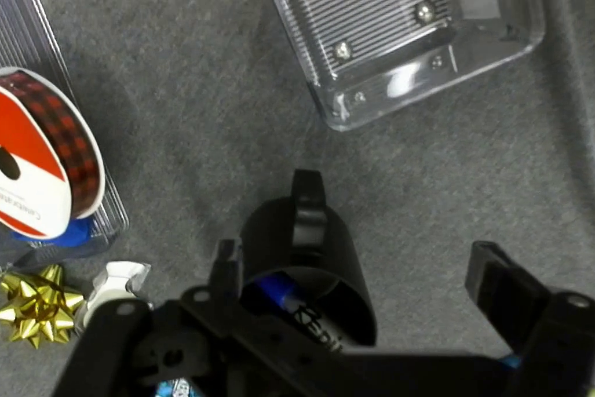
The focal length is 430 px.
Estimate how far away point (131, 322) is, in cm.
10.1
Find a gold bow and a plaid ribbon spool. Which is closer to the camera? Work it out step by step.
Gold bow: at (40, 305), depth ≈ 32.0 cm
Plaid ribbon spool: at (24, 153), depth ≈ 23.2 cm
Compare the depths: 23.2 < 32.0
Closer: plaid ribbon spool
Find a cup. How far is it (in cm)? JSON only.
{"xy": [308, 231], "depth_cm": 20.4}
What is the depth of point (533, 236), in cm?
30.2
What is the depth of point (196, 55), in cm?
26.0
